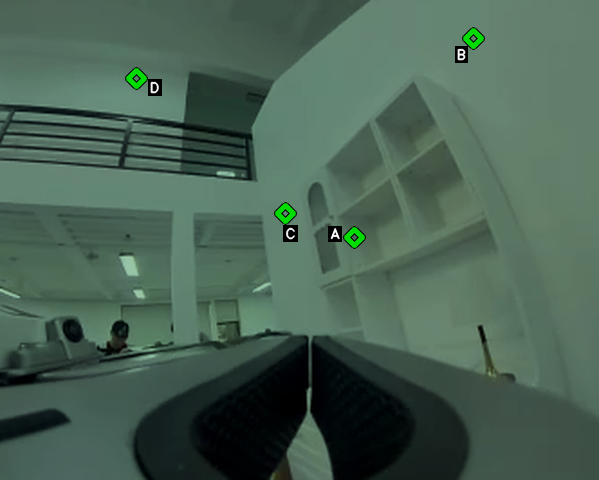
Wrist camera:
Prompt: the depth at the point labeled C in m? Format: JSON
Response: {"estimate_m": 2.32}

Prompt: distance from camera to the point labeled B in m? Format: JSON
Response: {"estimate_m": 0.86}

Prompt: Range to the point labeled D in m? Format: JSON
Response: {"estimate_m": 3.05}

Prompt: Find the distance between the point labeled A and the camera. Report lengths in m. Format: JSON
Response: {"estimate_m": 1.31}

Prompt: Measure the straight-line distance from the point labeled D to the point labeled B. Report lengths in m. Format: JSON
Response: {"estimate_m": 3.96}

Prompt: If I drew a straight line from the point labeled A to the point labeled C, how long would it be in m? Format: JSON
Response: {"estimate_m": 1.10}

